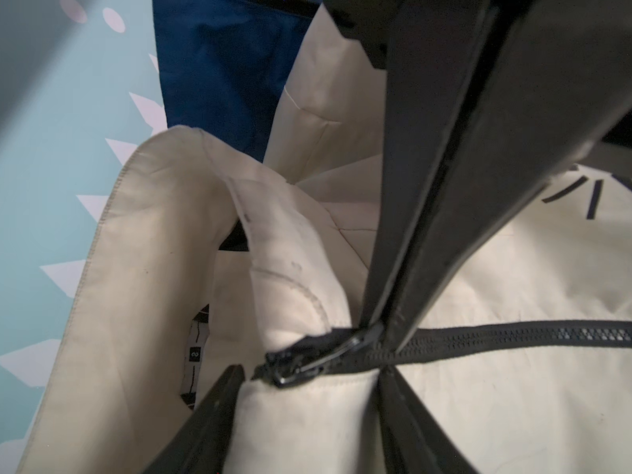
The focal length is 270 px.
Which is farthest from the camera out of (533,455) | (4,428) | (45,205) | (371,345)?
(45,205)

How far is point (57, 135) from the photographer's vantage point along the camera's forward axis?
0.715 ft

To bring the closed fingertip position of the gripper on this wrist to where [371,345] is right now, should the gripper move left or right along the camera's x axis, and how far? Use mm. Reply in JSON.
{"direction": "right", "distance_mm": 19}

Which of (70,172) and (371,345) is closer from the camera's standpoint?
(371,345)

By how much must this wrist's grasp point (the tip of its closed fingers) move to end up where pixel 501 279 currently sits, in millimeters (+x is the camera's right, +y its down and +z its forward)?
(85, -30, 26)

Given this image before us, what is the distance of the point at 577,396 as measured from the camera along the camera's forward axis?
115 millimetres

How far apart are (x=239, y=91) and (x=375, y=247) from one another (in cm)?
18.7

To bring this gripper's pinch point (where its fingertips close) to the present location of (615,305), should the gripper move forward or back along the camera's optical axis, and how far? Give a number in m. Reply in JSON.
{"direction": "forward", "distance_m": 0.022}

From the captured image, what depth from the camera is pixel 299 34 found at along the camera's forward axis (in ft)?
0.60

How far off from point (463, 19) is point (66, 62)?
32.5cm

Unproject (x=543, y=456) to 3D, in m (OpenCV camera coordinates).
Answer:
(0.092, 0.083, 0.111)

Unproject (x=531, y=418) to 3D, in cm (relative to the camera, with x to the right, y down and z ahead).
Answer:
(8.8, 7.0, 11.3)

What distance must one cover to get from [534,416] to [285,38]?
0.786 ft

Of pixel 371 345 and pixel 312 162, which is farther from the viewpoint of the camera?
pixel 312 162

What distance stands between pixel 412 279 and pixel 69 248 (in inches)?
10.81

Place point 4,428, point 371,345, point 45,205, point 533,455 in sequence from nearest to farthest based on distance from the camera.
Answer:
point 371,345, point 533,455, point 4,428, point 45,205

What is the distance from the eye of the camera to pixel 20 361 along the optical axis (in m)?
0.19

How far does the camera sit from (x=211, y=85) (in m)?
0.19

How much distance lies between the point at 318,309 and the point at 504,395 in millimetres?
93

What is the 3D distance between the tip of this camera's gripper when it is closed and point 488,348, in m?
0.08

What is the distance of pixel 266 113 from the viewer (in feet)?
0.76

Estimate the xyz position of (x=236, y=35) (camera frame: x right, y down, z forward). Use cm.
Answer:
(-5.3, -12.5, 17.2)

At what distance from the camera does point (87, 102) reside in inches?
9.46

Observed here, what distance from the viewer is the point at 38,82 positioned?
209mm

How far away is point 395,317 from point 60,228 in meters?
0.27

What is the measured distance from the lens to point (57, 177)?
0.21 meters

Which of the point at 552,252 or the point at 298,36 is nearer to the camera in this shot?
the point at 552,252
